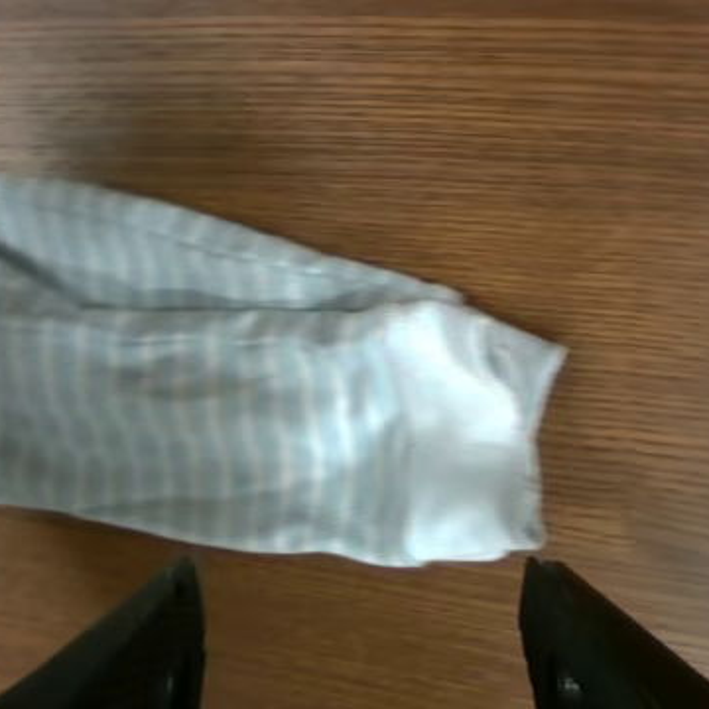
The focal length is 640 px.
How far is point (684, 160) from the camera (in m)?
0.173
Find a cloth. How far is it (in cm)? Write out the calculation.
Position in the image: (50, 345)
Edges: (121, 524), (168, 206)
Size in pixels = sqrt((168 - 121)^2 + (524 - 206)^2) = 321 px
Physical size: about 10.9 cm
Depth = focal length * physical size / size in pixels = 640 * 10.9 / 321 = 21.7 cm
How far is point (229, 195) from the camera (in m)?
0.197
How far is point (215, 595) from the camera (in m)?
0.218
